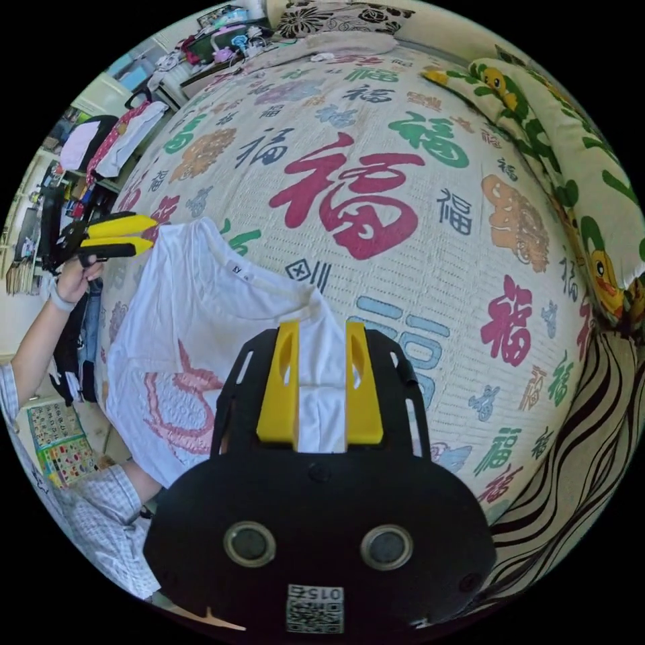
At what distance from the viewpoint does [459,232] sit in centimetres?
19.5

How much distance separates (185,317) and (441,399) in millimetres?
380

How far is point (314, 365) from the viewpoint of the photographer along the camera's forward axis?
22.1 centimetres

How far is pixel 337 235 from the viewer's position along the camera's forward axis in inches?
8.39

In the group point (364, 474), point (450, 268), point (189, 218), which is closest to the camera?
point (364, 474)

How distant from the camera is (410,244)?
0.669 ft

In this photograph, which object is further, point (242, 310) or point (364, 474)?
point (242, 310)

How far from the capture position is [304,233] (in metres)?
0.218

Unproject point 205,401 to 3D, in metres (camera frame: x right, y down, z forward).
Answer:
(-0.181, 0.111, 0.247)

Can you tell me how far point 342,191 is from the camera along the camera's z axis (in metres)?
0.211

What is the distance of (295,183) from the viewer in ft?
0.718

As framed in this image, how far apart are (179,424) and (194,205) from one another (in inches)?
15.42

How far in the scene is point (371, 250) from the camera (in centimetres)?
20.9

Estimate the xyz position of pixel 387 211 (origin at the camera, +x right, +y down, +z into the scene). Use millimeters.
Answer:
(80, -148, 205)

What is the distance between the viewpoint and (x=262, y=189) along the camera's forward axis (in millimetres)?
225

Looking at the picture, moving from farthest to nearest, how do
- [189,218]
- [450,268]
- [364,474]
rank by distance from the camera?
[189,218]
[450,268]
[364,474]

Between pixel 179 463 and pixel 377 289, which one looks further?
pixel 179 463

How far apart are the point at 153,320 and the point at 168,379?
0.359 ft

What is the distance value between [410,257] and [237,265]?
21.9 centimetres

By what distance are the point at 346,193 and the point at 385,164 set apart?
0.081m

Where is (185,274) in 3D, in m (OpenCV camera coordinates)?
(-0.219, -0.086, 0.247)

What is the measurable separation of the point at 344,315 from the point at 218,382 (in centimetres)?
19.8

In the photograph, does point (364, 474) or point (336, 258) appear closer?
point (364, 474)
